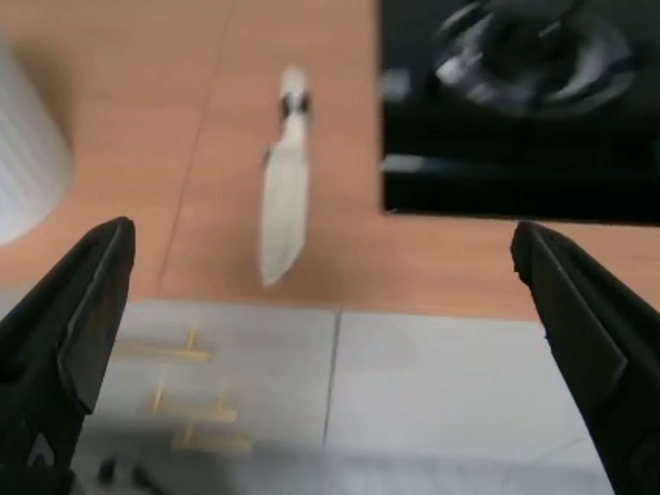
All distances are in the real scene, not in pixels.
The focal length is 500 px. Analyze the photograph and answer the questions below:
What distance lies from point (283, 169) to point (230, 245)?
93 millimetres

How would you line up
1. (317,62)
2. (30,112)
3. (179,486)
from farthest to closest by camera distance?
(179,486) → (317,62) → (30,112)

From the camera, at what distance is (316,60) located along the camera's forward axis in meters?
0.567

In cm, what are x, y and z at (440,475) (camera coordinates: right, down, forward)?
(22.5, 47.1, 105.4)

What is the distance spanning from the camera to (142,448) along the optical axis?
1.051 metres

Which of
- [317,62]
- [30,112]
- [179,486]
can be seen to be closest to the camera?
[30,112]

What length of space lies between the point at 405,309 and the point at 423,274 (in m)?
0.038

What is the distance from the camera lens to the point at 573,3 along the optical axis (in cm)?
62.5

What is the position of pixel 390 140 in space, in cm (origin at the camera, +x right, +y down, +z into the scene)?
(6.0, -11.1, 52.3)

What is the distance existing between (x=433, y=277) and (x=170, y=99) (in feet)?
1.113

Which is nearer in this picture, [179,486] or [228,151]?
[228,151]

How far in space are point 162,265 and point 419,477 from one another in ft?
2.716

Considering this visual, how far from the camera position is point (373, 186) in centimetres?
49.8

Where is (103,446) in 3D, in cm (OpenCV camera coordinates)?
(-49.2, 43.3, 104.9)

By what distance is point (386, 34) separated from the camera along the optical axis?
0.596 m

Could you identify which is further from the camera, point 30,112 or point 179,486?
point 179,486

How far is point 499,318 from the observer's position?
0.440 meters

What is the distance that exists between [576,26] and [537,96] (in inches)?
5.02

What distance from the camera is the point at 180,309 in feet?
1.492

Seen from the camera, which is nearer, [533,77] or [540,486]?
[533,77]

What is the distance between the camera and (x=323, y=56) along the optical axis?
1.867ft

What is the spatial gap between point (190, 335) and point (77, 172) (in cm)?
20.5

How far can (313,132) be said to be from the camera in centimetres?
52.7
